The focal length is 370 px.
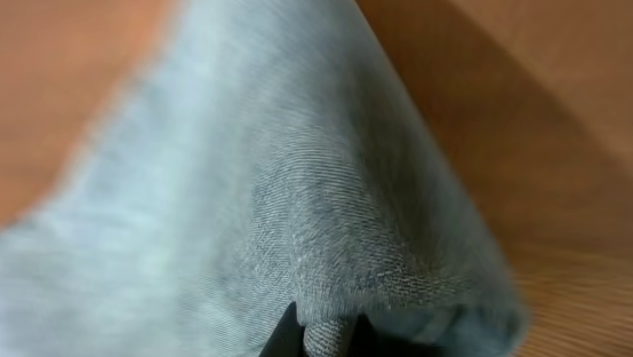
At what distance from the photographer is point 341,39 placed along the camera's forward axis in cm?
16.4

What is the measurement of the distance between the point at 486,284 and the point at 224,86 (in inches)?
6.43

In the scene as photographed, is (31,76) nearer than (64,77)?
No

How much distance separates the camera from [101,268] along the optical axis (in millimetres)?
275

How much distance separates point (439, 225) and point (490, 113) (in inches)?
1.87

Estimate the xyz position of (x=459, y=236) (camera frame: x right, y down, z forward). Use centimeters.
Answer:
(5.2, 2.1, 13.4)

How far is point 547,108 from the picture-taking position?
0.426ft

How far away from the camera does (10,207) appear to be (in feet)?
1.254

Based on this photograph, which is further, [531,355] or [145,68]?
[145,68]

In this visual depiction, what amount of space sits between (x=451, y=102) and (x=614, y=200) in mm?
64

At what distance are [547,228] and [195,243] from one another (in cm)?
18.0

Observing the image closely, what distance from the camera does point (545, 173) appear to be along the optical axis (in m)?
0.129

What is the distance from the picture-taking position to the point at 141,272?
0.815 feet

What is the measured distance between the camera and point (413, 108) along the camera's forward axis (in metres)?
0.155

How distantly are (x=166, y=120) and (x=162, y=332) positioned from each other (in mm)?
135

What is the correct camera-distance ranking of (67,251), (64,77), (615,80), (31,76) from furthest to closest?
(31,76) → (64,77) → (67,251) → (615,80)

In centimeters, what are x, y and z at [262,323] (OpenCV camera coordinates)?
(-2.7, 7.1, 18.1)

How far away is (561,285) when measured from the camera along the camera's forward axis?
0.406ft

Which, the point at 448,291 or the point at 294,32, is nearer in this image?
the point at 448,291

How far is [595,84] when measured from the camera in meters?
0.123

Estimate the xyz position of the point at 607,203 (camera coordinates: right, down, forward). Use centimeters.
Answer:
(9.5, 0.8, 11.9)

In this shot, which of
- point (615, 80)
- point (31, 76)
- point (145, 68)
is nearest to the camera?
point (615, 80)
